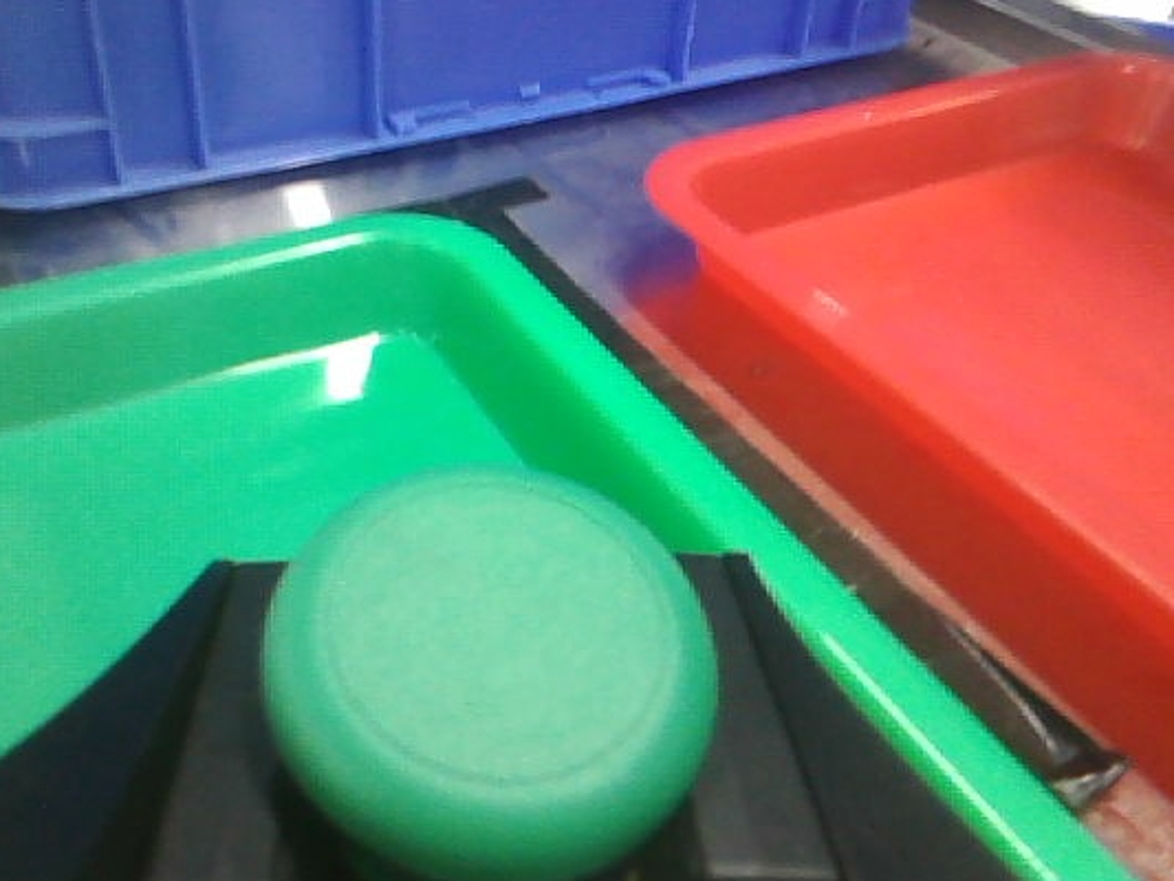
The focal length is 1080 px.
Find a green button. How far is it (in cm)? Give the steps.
Position in the image: (492, 655)
Opposite edges: (343, 514), (639, 840)
Span in pixels = sqrt((639 - 343)**2 + (840 - 514)**2) = 440 px
Real span ~ 3.6 cm
Distance from the camera = focal length * real span / span in pixels = 1080 * 3.6 / 440 = 8.8 cm
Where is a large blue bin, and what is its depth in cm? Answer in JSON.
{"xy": [139, 29], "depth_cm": 34.5}
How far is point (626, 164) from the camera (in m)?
0.413
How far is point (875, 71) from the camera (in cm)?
48.6
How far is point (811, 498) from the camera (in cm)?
27.2
